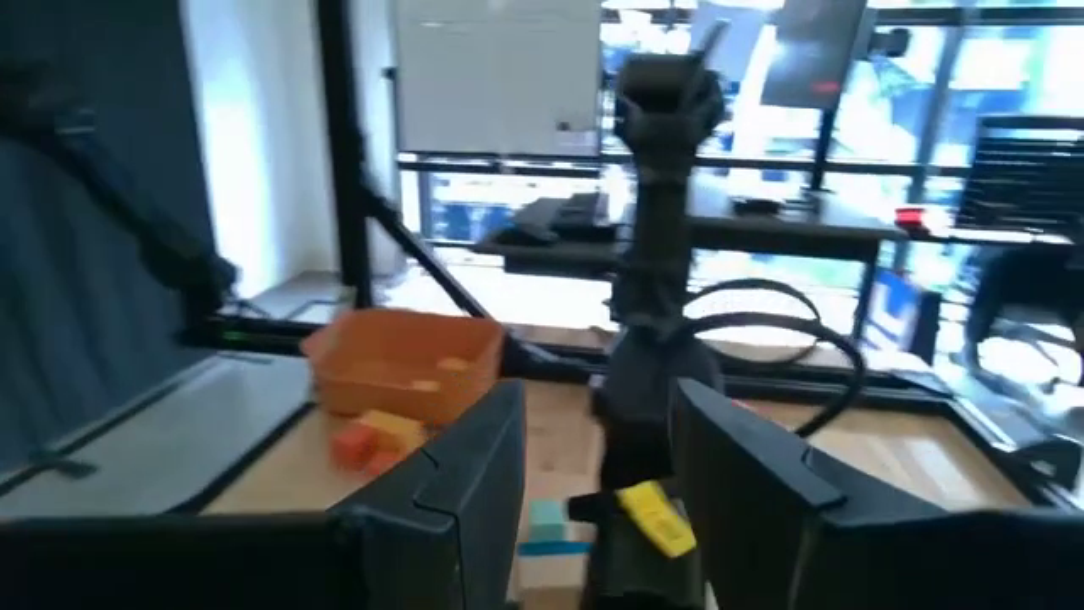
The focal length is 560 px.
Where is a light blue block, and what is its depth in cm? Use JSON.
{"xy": [547, 509], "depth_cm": 43.5}
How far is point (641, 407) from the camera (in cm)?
28.1
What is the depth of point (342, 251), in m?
0.67
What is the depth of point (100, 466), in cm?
177.6
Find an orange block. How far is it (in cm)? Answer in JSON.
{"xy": [356, 441], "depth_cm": 51.8}
